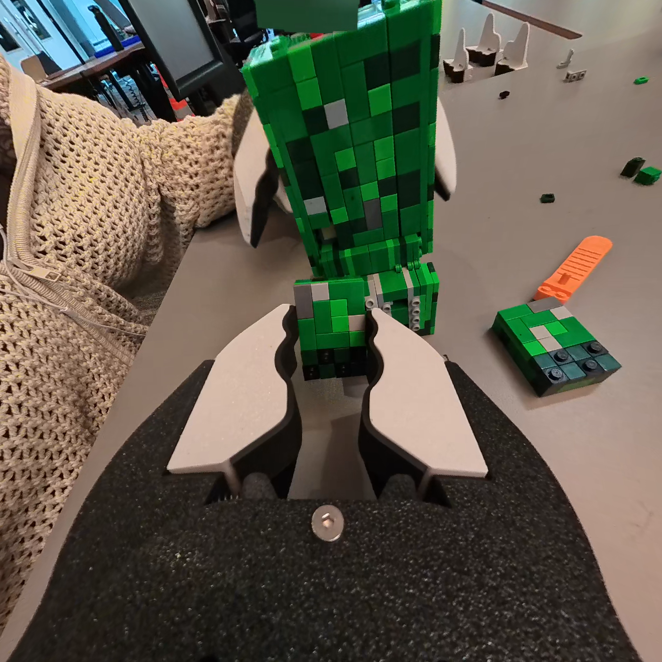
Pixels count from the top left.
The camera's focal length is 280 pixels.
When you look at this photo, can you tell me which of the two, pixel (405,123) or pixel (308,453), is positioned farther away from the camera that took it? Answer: The more distant is pixel (308,453).
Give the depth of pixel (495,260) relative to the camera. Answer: Pixel (495,260) sits about 8.0 inches away.
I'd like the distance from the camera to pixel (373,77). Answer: About 3.7 inches from the camera.
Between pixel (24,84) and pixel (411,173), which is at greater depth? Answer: The more distant is pixel (24,84).
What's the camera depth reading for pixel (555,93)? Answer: Maybe 12.5 inches.
